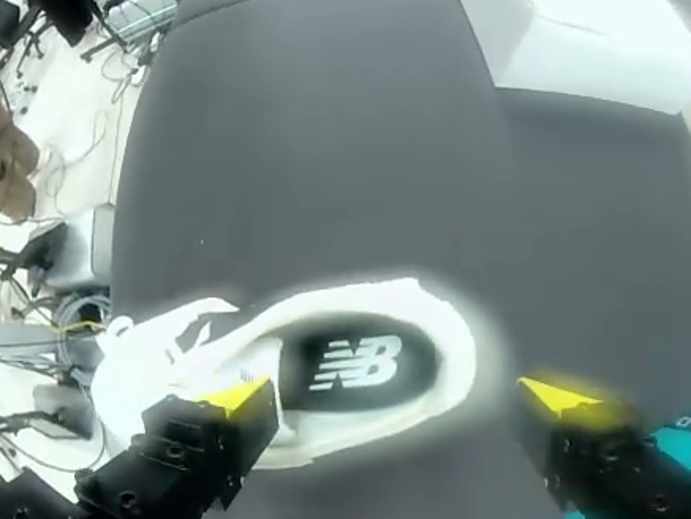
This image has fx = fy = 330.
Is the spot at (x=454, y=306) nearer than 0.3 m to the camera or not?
yes
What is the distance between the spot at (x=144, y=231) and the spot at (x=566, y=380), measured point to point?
~39.3 cm
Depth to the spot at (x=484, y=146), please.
~25.6 cm
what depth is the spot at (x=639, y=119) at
~24.7 cm
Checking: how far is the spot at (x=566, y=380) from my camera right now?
~21.7 cm
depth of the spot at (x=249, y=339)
~15.2 cm
